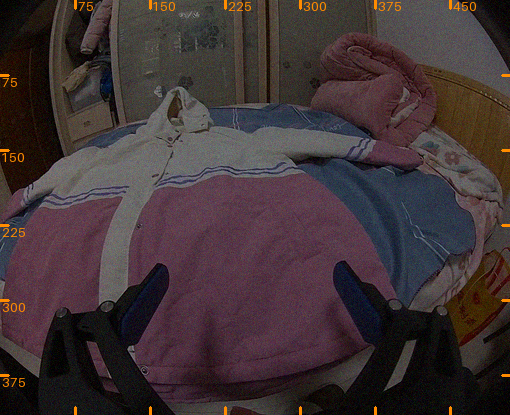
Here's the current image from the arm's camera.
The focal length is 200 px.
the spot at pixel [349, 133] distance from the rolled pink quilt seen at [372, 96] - 0.232 metres.
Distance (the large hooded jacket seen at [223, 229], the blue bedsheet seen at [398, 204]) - 0.246 metres.
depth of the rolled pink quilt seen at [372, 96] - 0.567 metres.
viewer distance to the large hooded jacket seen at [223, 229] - 0.203 metres.
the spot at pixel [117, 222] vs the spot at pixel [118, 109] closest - The spot at pixel [117, 222].
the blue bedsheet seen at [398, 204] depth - 0.228 metres.
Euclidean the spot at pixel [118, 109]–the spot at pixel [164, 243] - 1.235 metres.
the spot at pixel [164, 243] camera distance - 0.193 metres.
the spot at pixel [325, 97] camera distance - 0.807 metres.
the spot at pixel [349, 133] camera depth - 0.577 metres.
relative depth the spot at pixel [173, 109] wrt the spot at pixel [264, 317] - 0.423 metres.
